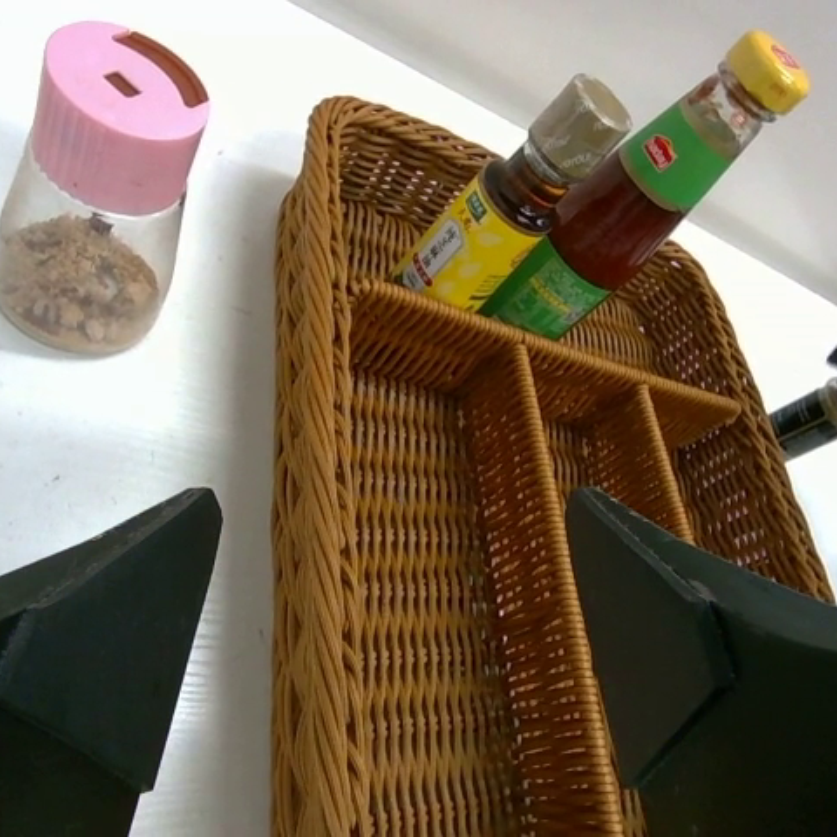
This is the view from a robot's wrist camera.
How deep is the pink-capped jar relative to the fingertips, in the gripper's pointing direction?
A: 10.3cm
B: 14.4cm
A
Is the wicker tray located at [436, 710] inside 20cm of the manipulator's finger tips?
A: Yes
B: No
A
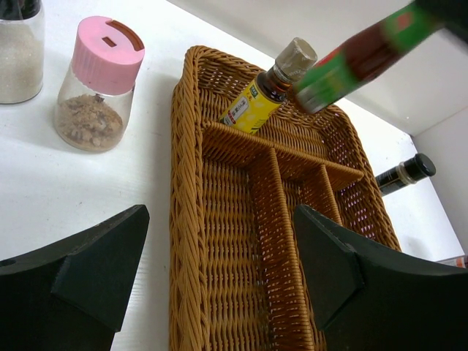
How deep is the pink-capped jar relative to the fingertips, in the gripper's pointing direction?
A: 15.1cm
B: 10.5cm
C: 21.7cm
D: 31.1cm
B
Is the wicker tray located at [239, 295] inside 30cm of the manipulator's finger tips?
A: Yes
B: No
A
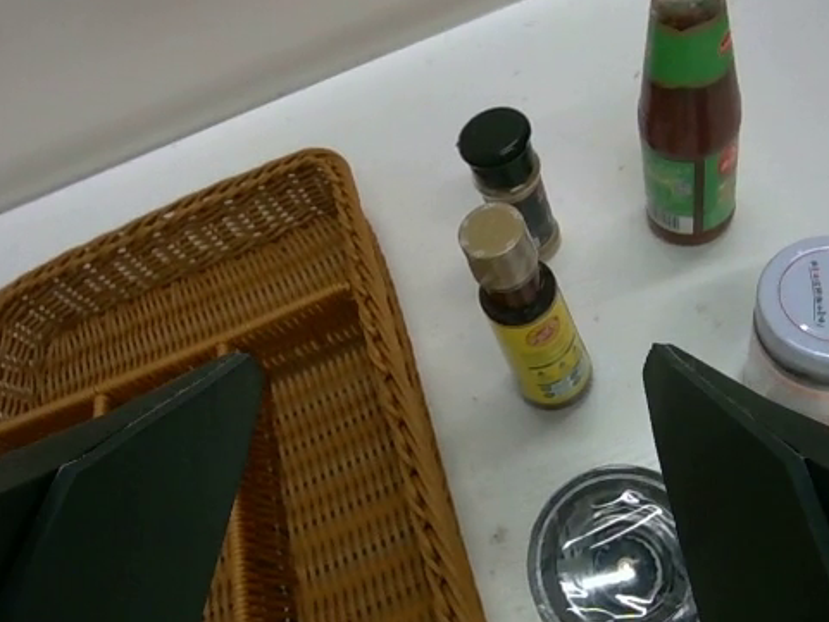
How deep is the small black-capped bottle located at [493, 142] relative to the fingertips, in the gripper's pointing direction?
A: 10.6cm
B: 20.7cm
B
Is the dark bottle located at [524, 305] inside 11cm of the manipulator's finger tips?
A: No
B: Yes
A
